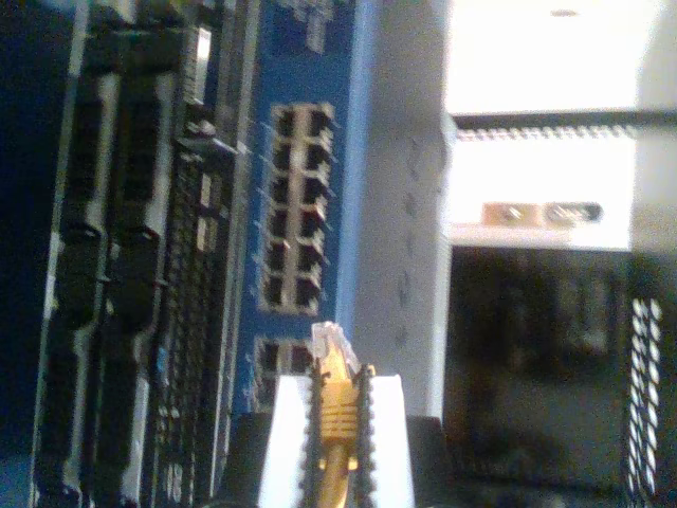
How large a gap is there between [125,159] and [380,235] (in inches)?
4.74

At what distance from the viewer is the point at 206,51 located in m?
0.257

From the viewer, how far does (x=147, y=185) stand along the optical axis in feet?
0.859

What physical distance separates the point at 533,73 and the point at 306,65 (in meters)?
0.885

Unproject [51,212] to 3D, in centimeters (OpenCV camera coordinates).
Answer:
(-12.5, -1.6, 27.4)

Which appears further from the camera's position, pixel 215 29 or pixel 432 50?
pixel 432 50

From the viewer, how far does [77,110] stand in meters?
0.272

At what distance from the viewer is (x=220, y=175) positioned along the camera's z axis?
0.843 ft

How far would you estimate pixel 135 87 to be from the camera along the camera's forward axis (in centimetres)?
26.5

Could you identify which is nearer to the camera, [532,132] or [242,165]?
[242,165]

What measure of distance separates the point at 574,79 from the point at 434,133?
0.707 m

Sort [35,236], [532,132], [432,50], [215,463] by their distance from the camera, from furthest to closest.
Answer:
[532,132], [432,50], [35,236], [215,463]

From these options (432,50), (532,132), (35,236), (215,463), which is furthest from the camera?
(532,132)

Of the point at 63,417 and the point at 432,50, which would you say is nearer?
the point at 63,417

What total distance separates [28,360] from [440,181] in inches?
10.59

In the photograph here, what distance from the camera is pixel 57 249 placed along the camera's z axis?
0.272m

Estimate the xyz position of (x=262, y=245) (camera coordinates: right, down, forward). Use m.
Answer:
(-0.034, -0.002, 0.261)

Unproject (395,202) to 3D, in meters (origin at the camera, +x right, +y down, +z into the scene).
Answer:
(0.025, -0.025, 0.334)

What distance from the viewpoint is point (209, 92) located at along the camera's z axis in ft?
0.833

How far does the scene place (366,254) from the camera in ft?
0.947

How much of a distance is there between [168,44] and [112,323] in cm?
11.5

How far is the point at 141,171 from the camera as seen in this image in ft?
0.862

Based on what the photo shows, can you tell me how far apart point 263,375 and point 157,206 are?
0.264 feet
